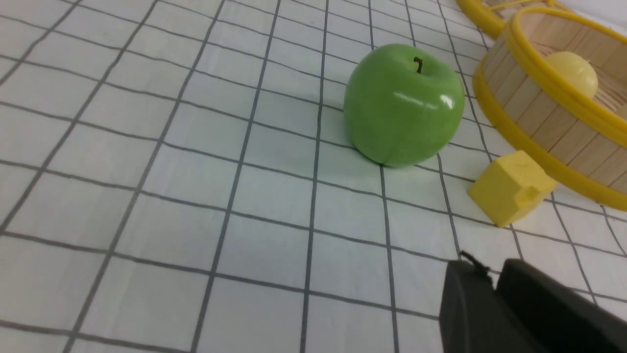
what is distance of the spot at pixel (x=281, y=118) to the camera
Give it in cm. Just the number.
Answer: 31.1
what is distance of the spot at pixel (x=392, y=294) to the camera
Give it in cm. Just the number.
Answer: 23.9
what is distance of the spot at pixel (x=419, y=150) to the camera
Give it in cm. Just the number.
Answer: 28.4
what is distance of the spot at pixel (x=419, y=75) to the camera
Give it in cm. Just the number.
Answer: 27.0
what is distance of the spot at pixel (x=394, y=37) to the camera
Give it in cm. Just the number.
Answer: 45.5
what is distance of the spot at pixel (x=568, y=73) to the camera
Give it in cm. Just the number.
Answer: 37.6
distance from camera to the spot at pixel (x=339, y=335) in cm? Just the number.
Answer: 21.3
how far is the spot at pixel (x=419, y=150) from the spot at pixel (x=392, y=294) in real life
Give it in cm. Just the number.
Answer: 9.6
